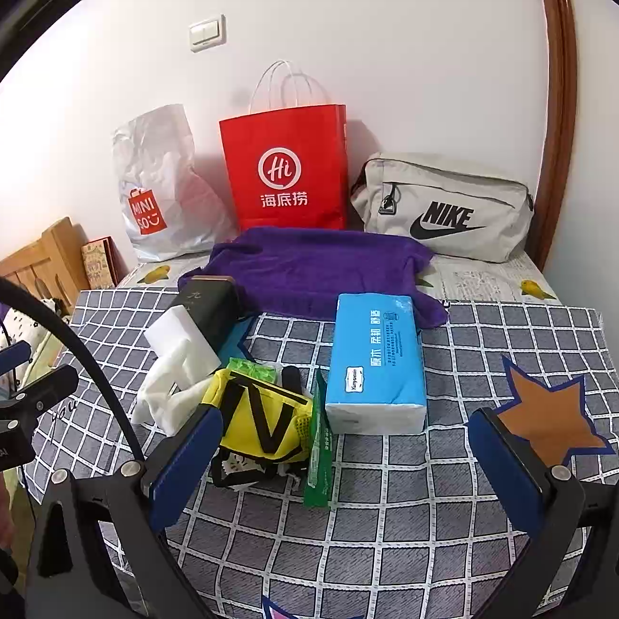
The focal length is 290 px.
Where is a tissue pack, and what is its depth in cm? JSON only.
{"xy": [377, 390], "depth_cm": 24.5}
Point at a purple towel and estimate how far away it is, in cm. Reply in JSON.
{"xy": [287, 272], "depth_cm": 48.7}
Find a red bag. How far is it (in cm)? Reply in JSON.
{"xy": [284, 157], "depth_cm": 47.2}
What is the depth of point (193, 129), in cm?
52.3
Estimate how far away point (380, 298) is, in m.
0.34
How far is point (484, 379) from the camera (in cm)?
31.5
